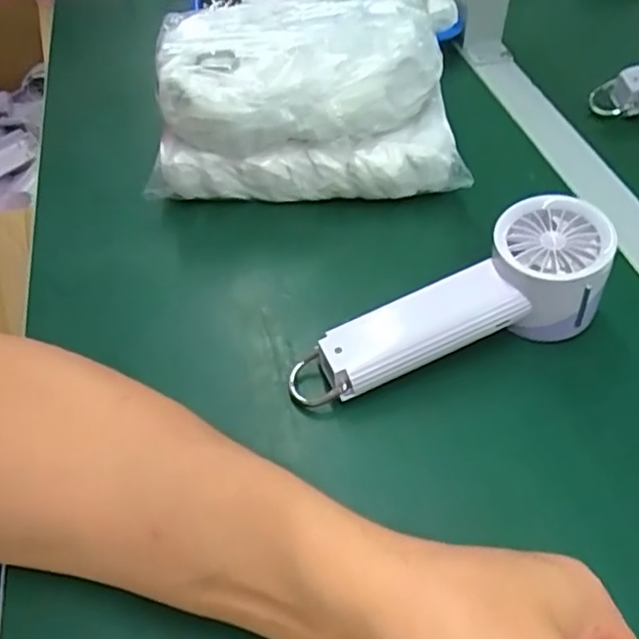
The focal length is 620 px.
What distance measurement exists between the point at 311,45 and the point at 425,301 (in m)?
0.203

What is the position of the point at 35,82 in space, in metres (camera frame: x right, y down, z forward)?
(-0.389, -0.325, 0.839)

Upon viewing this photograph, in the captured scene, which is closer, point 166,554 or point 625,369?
point 166,554

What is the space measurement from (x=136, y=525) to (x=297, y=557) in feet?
0.231

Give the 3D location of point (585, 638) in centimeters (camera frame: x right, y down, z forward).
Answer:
(9.1, 10.9, 21.8)

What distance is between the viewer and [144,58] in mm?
854

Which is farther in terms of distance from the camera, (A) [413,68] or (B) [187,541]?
(A) [413,68]

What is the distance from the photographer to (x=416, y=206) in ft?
1.509

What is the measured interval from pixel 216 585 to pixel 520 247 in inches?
9.27

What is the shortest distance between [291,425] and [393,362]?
0.221 feet

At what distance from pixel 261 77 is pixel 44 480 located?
11.23 inches

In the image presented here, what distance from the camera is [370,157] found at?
435 millimetres

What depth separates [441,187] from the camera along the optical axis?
1.463ft

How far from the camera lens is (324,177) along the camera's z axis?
0.443m

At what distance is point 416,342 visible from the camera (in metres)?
0.342

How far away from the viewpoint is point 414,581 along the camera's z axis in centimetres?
21.3

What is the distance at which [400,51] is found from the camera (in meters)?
0.415

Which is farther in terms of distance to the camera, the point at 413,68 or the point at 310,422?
the point at 413,68

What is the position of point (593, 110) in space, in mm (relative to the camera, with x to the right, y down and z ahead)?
(234, -179, 536)

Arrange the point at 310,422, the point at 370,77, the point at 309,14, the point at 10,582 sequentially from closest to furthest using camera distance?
1. the point at 10,582
2. the point at 310,422
3. the point at 370,77
4. the point at 309,14

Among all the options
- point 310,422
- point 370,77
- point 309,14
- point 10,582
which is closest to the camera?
point 10,582

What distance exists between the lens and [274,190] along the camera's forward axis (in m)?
0.456

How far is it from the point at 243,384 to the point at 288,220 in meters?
0.154
